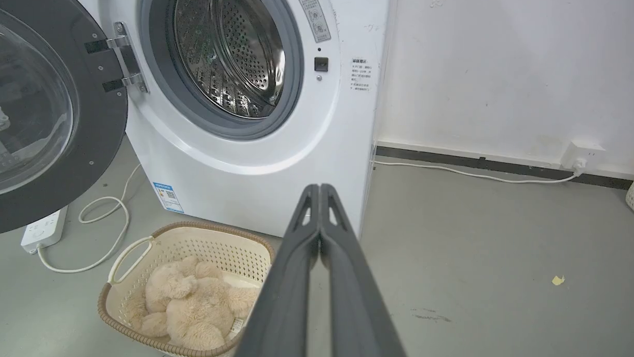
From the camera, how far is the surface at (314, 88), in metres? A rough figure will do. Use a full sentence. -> The distance from the camera to the surface at (314, 88) is 0.44 m.
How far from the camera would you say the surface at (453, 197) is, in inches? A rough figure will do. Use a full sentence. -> The distance from the camera to the surface at (453, 197) is 34 in.
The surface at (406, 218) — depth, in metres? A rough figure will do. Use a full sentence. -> The surface at (406, 218) sits 0.80 m from the camera.
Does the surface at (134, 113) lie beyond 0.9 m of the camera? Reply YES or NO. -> NO
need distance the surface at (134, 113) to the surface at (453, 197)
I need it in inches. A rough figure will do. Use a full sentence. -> Between the surface at (134, 113) and the surface at (453, 197), the distance is 38 in.
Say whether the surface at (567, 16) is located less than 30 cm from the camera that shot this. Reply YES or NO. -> NO
